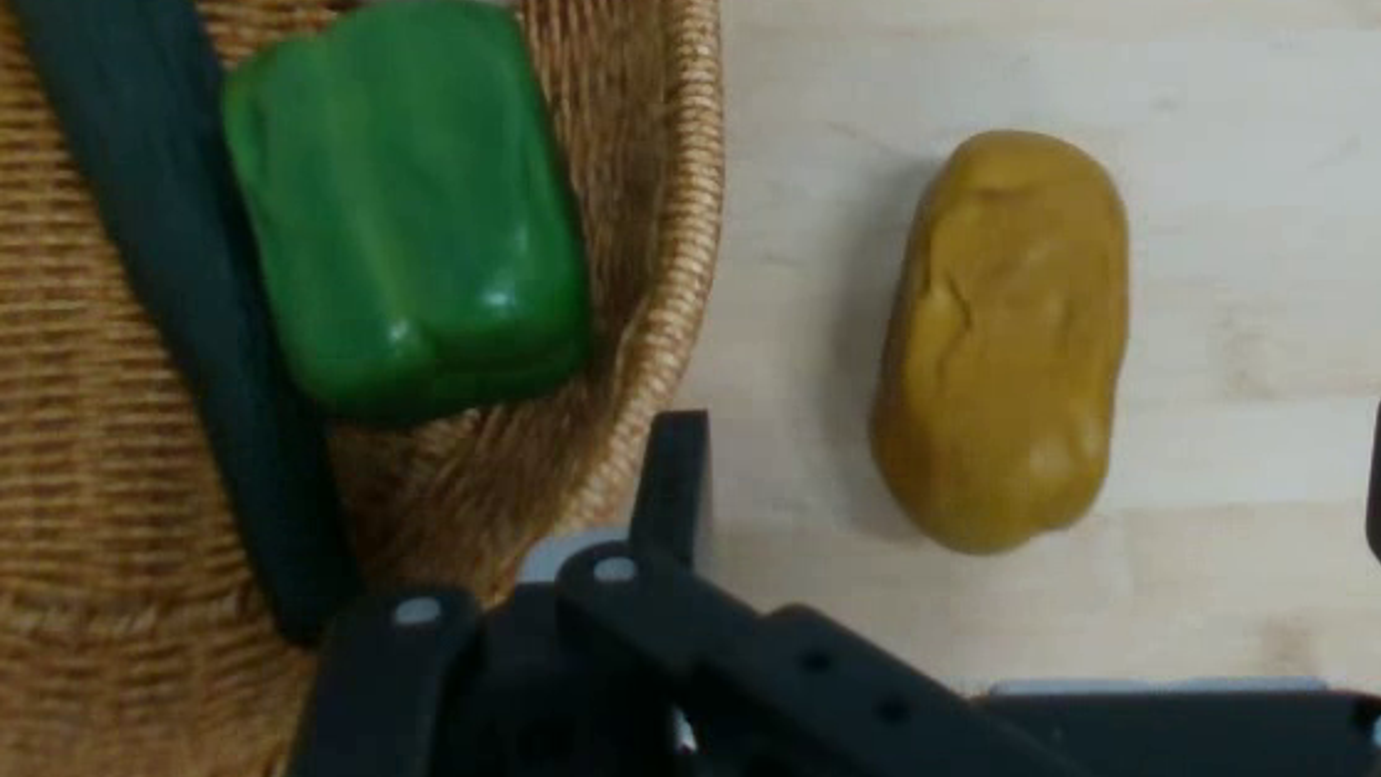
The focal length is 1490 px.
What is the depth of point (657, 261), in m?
0.293
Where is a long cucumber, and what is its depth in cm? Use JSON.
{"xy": [149, 159], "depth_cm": 31.5}
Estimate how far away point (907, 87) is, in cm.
38.3
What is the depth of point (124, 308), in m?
0.350
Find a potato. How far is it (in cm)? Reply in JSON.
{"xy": [1003, 335], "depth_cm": 31.0}
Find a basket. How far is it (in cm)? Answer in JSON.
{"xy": [657, 58], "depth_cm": 32.6}
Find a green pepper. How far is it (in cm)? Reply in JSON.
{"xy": [409, 204], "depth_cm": 29.2}
